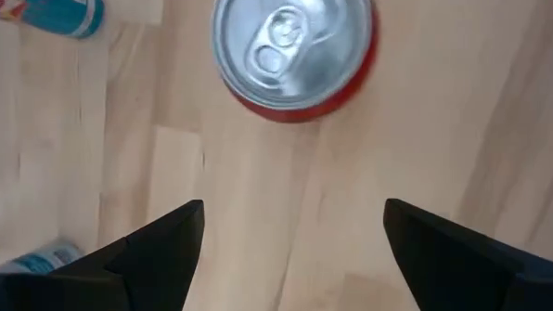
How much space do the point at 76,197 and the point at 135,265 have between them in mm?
272

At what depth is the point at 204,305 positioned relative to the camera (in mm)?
274

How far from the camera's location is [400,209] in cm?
9.8

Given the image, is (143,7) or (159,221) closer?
(159,221)

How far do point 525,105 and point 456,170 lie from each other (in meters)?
0.059

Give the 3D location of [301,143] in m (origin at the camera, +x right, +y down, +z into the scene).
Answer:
(0.019, -0.009, 0.232)

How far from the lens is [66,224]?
289 millimetres

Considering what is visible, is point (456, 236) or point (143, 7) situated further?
point (143, 7)

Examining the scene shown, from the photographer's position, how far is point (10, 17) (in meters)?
0.184

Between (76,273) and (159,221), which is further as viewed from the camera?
(159,221)

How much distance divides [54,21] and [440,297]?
0.886 ft

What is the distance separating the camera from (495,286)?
0.062m

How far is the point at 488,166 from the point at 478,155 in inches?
0.41

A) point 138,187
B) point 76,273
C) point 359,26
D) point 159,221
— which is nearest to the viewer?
point 76,273

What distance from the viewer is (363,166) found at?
226 mm

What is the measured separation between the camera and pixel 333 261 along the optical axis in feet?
0.799

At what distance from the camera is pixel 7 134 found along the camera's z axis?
28.4 cm

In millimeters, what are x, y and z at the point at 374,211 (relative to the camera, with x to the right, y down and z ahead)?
(74, 42, 230)

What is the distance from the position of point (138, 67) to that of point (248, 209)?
14.8cm

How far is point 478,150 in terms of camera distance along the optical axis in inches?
8.27

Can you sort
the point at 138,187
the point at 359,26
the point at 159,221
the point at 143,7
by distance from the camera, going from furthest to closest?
the point at 138,187 > the point at 143,7 > the point at 359,26 > the point at 159,221

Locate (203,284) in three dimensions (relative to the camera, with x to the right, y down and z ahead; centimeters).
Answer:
(-6.6, 11.7, 27.1)

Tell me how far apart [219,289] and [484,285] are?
24.3cm
